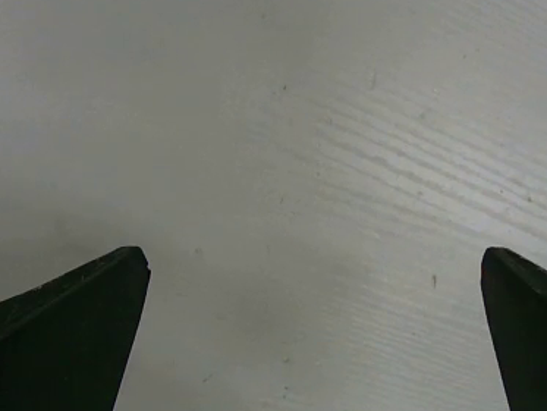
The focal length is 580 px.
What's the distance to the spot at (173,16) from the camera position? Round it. about 21cm
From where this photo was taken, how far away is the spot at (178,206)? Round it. about 21cm
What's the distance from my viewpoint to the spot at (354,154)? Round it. about 21cm
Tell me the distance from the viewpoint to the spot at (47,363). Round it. about 10cm
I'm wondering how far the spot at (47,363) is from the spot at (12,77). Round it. about 14cm
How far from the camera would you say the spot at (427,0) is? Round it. about 21cm
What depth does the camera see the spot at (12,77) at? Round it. about 21cm
